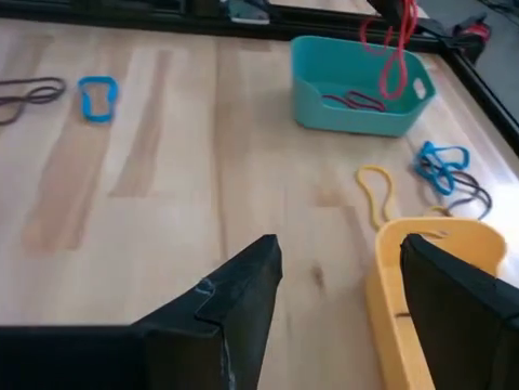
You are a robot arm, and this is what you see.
<question>Measured only along the gripper's pointing direction, how far away from the fingertips is the blue basket located at (337,68) in centimetres? Say it as you would aloud.</question>
<answer>Thirty-six centimetres.</answer>
<question>Am I supposed to move up or down in my camera frame to point at the blue basket located at (337,68)?</question>
<answer>Up.</answer>
